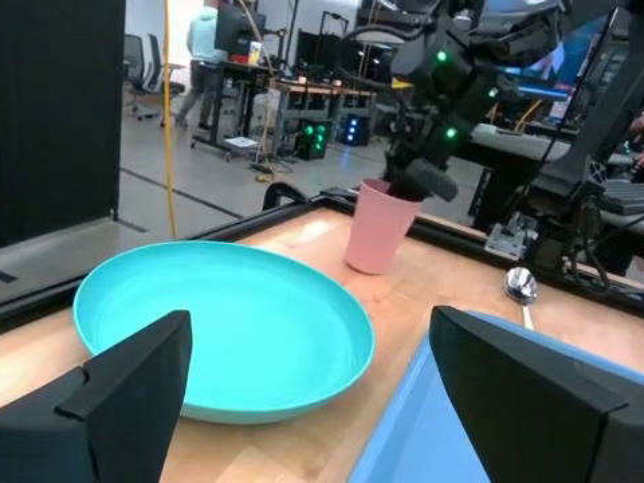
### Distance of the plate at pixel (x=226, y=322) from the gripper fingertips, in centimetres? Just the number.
30.5

